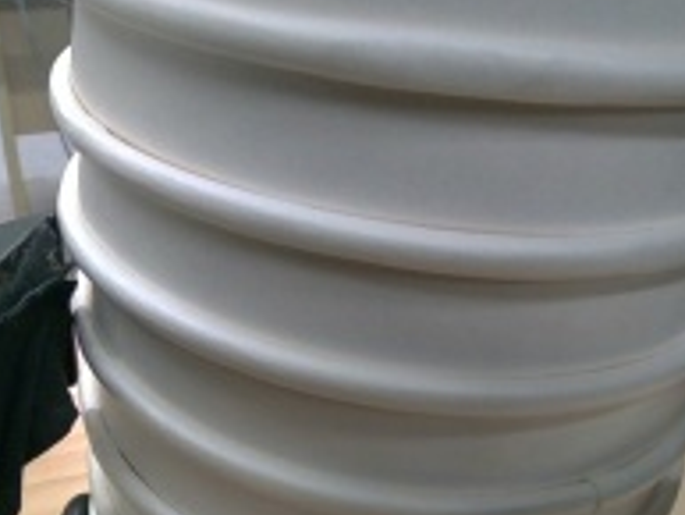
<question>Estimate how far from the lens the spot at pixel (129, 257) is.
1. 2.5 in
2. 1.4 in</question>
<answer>1. 2.5 in</answer>
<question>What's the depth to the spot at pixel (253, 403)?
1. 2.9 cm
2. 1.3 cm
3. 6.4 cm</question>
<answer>3. 6.4 cm</answer>
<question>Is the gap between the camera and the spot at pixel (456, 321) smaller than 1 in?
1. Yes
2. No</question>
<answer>2. No</answer>
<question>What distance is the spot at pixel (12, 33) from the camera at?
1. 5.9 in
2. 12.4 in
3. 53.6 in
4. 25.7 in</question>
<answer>3. 53.6 in</answer>
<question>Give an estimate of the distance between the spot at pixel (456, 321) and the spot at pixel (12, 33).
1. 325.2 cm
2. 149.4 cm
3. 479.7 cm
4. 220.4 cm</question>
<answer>2. 149.4 cm</answer>
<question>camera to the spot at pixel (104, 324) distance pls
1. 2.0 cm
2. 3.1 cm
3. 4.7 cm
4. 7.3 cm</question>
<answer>4. 7.3 cm</answer>
